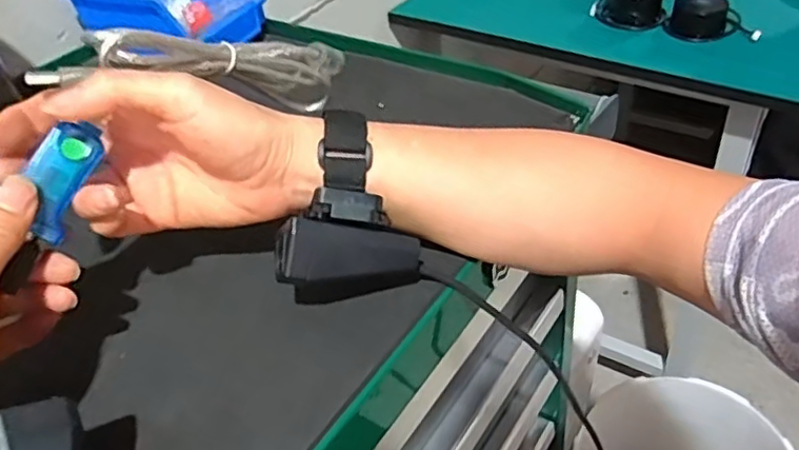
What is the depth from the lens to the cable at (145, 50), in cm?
34.9
